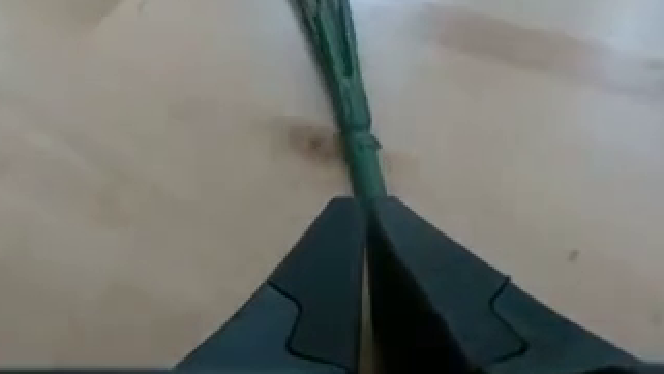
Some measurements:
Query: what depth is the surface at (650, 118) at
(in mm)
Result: 132 mm
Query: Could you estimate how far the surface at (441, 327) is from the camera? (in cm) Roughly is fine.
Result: 7 cm
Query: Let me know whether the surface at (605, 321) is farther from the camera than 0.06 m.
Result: yes
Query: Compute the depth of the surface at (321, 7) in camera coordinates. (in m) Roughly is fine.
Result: 0.15 m
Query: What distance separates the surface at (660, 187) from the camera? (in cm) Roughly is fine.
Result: 12 cm
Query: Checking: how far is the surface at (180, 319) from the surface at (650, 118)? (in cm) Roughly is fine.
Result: 10 cm
